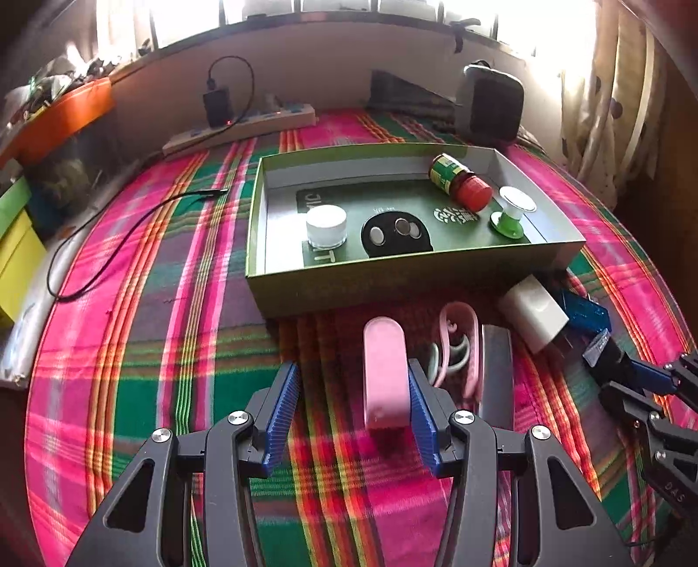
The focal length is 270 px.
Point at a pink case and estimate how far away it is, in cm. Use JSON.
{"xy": [386, 374], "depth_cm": 10.4}
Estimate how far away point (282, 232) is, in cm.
18.7
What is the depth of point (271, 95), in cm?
34.8
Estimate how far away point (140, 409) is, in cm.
10.8
